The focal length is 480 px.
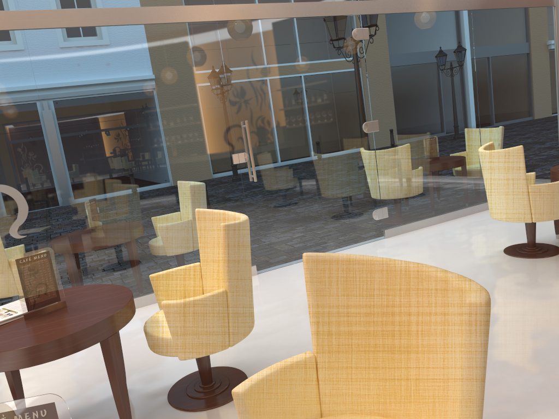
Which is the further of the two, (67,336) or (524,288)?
(524,288)

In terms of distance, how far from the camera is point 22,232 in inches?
157

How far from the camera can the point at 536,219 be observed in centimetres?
409

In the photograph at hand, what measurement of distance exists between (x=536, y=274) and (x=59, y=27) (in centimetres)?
436

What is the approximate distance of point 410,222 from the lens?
5775mm

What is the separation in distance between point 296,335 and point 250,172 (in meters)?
1.95

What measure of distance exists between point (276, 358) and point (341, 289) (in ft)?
5.41

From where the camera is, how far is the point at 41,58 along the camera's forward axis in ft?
12.9

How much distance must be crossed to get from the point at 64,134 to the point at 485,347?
3.87 metres

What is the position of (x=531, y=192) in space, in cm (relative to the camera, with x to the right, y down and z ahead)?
(211, -14, 404)

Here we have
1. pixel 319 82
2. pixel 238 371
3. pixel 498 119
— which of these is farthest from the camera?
pixel 498 119

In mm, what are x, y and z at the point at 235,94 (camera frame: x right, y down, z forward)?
(-425, -1113, 4687)

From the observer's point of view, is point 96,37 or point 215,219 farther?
point 96,37

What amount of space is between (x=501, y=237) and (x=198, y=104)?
11.0 feet

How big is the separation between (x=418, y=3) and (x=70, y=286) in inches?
187

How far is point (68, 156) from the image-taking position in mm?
4097

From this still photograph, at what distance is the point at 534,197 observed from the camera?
13.3ft

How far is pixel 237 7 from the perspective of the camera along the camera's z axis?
4.60 meters

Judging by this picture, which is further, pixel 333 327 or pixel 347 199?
pixel 347 199

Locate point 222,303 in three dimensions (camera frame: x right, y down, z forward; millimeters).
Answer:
(-290, 480, 2484)

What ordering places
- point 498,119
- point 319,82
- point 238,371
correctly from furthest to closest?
point 498,119 > point 319,82 > point 238,371

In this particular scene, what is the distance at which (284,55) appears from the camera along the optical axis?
487cm

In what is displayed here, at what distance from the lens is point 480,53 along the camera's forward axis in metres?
6.01
